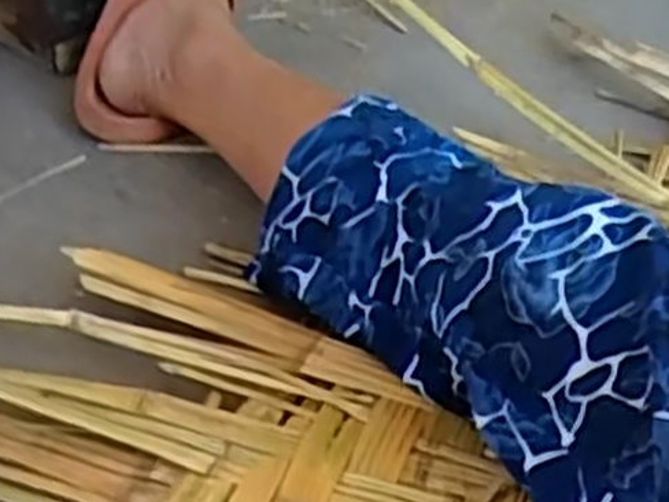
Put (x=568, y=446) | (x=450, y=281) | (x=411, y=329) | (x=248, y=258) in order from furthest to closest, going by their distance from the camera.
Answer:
(x=248, y=258), (x=411, y=329), (x=450, y=281), (x=568, y=446)

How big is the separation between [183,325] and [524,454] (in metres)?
0.233

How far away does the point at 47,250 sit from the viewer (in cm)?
72.7

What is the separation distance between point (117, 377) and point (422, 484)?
0.189m

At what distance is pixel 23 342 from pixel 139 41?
0.834ft

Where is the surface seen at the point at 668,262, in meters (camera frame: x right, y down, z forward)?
(0.160, 0.006, 0.510)

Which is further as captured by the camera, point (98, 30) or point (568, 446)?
point (98, 30)

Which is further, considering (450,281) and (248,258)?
(248,258)

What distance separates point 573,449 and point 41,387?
0.286m

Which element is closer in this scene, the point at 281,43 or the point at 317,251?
the point at 317,251

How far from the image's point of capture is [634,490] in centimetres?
47.0

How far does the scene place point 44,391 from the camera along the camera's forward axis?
601 mm

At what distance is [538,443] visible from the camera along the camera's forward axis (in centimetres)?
50.5

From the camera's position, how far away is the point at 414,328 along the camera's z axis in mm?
588

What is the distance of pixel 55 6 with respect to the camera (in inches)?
33.75

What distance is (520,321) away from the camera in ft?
1.697

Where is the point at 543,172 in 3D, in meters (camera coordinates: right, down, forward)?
(0.149, -0.056, 0.764)

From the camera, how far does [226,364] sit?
628 mm

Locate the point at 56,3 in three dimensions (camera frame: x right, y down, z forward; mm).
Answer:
(-212, -191, 857)

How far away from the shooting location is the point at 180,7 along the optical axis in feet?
2.639

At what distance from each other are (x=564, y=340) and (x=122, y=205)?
374 millimetres

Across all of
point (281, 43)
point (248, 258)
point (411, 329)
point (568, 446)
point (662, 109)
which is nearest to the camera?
point (568, 446)
